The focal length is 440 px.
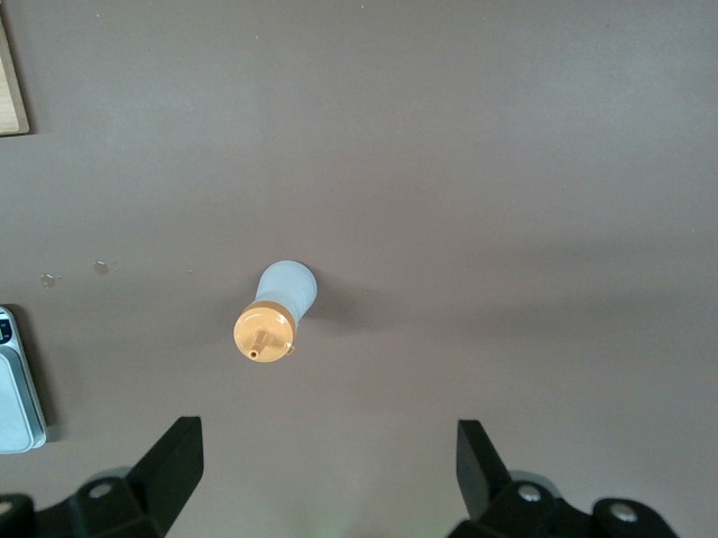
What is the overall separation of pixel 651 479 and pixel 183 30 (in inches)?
32.16

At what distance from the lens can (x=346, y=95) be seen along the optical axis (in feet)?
1.58

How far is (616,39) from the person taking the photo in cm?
45.9

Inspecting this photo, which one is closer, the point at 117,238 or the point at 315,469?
the point at 117,238

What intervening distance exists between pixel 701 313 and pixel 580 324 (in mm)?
147

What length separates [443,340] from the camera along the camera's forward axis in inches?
21.61

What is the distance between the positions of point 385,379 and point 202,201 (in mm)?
318

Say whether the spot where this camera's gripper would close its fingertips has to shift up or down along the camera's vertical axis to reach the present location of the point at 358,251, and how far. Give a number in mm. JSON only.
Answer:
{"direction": "up", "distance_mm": 83}

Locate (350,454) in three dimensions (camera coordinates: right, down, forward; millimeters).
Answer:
(-16, 253, 595)

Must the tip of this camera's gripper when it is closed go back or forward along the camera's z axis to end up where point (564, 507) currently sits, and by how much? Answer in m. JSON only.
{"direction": "back", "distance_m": 0.059}

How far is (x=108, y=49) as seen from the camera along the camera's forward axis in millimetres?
477

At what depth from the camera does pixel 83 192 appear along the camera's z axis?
20.34 inches

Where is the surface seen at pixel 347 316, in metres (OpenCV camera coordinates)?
(-0.018, 0.057, 0.545)

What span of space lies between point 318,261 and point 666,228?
41.5 cm

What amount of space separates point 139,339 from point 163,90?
309 millimetres

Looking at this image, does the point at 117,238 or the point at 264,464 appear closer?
the point at 117,238

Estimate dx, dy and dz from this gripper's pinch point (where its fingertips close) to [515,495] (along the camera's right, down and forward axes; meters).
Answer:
(0.048, -0.006, -0.061)

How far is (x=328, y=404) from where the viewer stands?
576mm

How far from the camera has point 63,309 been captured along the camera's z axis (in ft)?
1.82

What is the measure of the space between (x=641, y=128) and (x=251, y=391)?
56.7 cm

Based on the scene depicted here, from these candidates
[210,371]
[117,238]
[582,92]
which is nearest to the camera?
[582,92]

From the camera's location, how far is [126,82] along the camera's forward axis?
0.48 meters

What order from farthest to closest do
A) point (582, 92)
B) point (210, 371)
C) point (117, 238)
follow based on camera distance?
point (210, 371) > point (117, 238) > point (582, 92)

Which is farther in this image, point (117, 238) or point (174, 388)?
point (174, 388)

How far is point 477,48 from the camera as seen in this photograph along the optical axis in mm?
465

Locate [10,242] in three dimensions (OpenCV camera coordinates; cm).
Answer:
(-43.7, -3.5, 53.5)

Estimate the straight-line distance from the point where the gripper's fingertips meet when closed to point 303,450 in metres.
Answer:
0.48
